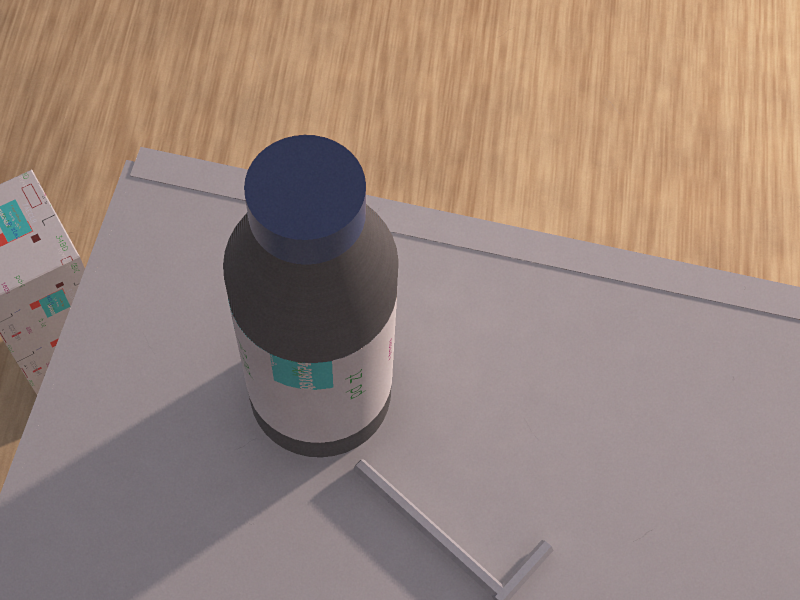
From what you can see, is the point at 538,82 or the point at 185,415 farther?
the point at 538,82

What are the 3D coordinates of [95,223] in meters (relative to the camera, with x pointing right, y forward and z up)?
(-0.248, 1.050, 0.062)

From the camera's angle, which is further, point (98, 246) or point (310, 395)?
point (98, 246)

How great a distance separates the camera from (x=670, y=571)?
1.365 feet

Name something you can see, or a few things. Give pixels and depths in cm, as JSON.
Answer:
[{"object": "bottle", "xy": [313, 298], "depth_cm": 33.4}]

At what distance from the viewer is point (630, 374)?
44.5cm

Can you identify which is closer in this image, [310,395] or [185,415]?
[310,395]

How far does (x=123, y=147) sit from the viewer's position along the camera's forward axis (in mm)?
1081

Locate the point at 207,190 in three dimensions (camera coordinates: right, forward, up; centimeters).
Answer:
(-7.0, 47.2, 4.0)

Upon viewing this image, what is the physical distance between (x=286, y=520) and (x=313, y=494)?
12 millimetres

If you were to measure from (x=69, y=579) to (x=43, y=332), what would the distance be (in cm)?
46.6

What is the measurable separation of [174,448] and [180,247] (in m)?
0.08

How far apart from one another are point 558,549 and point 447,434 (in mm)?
53

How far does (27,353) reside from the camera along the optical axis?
0.86m

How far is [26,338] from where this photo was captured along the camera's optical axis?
84.6 centimetres

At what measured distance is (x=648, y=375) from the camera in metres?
0.45

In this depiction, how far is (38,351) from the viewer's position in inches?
34.21

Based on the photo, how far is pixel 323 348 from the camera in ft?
1.14
